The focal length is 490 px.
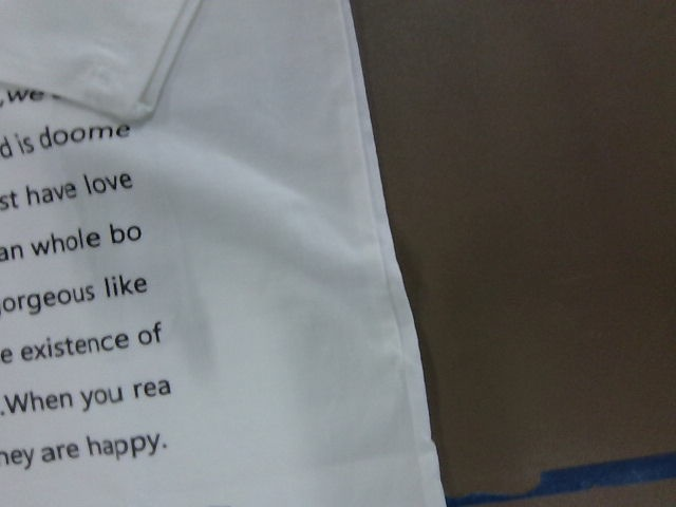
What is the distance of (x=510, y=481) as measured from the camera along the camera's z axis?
19.2 centimetres

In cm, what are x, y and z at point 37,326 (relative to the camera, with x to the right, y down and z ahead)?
(-12.7, 3.2, 20.5)

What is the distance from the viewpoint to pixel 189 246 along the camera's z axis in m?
0.200

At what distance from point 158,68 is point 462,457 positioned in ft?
0.654

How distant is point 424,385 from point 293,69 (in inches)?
5.38

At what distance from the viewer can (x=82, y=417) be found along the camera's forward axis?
0.204 m

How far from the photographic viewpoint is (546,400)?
0.625 ft

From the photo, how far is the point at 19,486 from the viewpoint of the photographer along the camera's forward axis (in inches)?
8.13

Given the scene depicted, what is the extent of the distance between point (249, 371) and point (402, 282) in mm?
72

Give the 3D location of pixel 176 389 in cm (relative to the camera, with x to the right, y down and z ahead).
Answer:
(-6.7, 5.7, 20.1)

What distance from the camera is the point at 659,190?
18.6cm

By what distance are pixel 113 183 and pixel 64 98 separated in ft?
0.136

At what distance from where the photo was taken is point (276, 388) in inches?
7.79

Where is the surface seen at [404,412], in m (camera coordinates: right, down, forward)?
(0.026, 0.064, 0.195)

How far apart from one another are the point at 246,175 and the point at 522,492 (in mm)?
166

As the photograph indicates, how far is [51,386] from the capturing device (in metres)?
0.205

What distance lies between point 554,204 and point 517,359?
2.45 inches

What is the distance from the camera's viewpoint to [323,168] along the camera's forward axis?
19.5 centimetres
